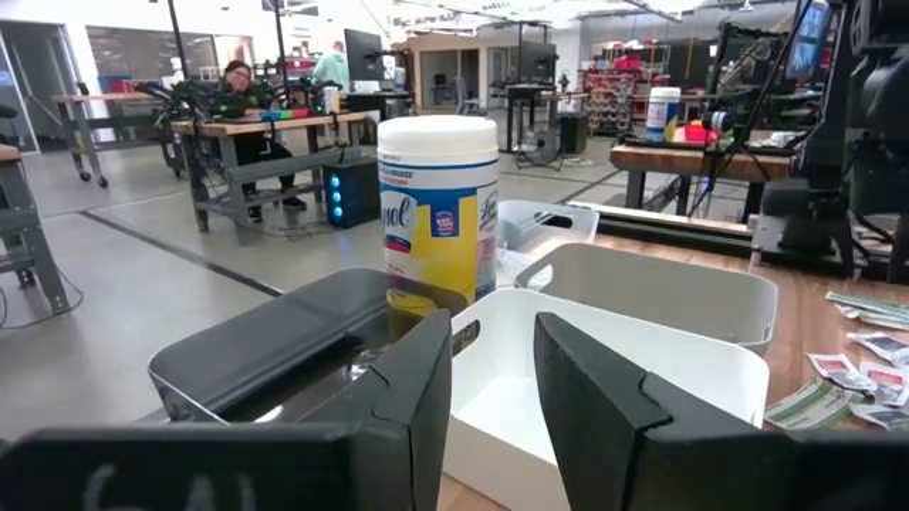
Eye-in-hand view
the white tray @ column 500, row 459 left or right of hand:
right
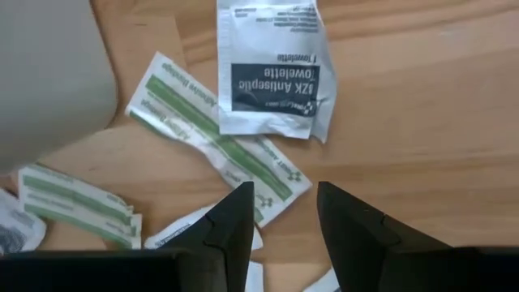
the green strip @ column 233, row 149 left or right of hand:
left
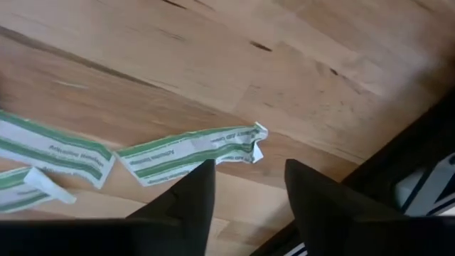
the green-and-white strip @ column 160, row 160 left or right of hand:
left
